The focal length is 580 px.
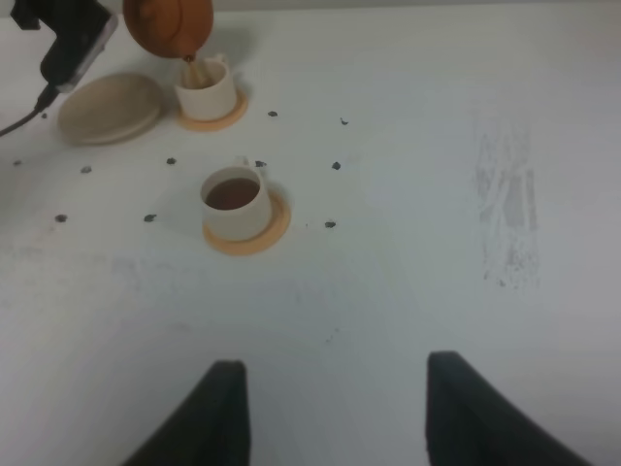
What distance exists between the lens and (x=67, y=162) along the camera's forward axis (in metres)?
0.573

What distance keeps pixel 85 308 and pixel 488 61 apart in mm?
448

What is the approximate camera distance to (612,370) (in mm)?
372

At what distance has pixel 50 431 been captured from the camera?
39.2 centimetres

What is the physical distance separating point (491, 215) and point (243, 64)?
1.093 feet

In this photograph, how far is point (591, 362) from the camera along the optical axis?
377 millimetres

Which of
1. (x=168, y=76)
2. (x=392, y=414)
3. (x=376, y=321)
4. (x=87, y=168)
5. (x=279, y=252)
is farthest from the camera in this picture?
(x=168, y=76)

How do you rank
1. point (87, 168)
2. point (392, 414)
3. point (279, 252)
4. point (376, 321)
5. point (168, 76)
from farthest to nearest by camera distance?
point (168, 76) → point (87, 168) → point (279, 252) → point (376, 321) → point (392, 414)

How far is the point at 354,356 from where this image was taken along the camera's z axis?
40.0 cm

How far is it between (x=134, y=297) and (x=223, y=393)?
37.7 centimetres

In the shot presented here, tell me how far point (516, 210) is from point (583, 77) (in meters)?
0.190

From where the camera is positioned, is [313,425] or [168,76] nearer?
[313,425]

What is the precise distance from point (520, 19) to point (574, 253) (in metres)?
0.324

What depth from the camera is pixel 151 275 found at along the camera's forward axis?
46.9cm

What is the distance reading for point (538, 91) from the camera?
55.8cm

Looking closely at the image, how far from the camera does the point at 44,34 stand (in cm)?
74.8

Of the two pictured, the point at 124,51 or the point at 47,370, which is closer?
the point at 47,370

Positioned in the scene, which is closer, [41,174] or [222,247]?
[222,247]

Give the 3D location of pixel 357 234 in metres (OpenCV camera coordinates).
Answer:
(0.040, -0.002, 0.471)

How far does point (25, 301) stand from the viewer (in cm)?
46.7

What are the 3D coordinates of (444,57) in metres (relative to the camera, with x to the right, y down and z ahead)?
(0.142, -0.186, 0.613)

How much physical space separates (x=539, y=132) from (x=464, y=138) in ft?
0.213

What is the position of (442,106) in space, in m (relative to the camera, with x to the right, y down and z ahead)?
(0.129, -0.125, 0.561)
